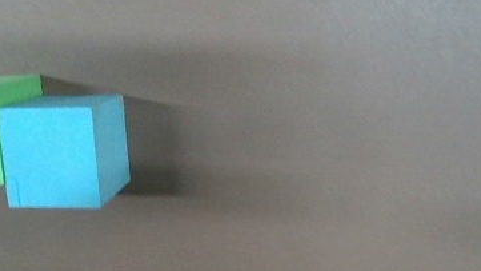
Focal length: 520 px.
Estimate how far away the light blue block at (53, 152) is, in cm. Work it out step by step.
Physical span: about 7.6 cm
Opposite edges: (1, 154), (126, 150)
Apparent span = sqrt((126 - 1)^2 + (154 - 150)^2) = 125 px
Depth = focal length * physical span / apparent span = 520 * 7.6 / 125 = 31.6 cm
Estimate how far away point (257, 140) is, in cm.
34.8
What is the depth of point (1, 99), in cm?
30.4
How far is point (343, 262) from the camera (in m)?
0.36
